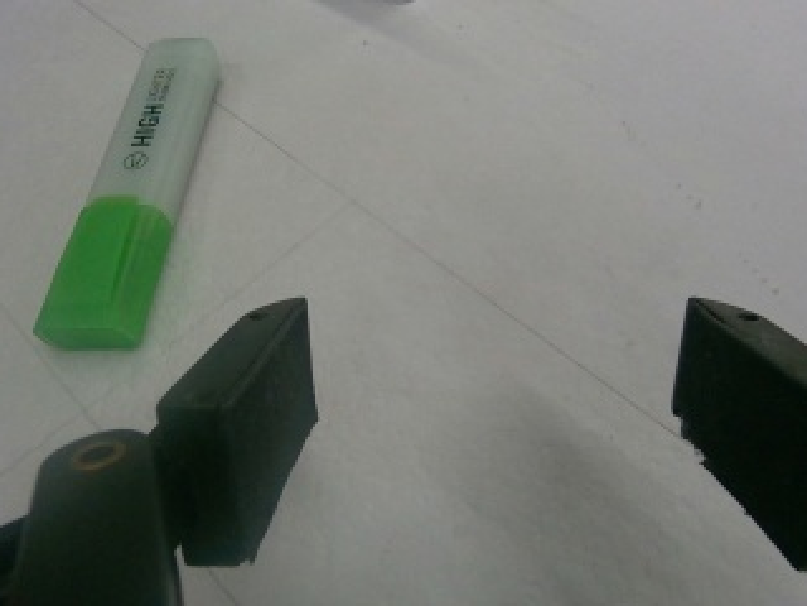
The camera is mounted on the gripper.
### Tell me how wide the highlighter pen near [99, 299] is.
24 mm

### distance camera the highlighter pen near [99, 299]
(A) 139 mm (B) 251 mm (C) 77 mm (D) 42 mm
(A) 139 mm

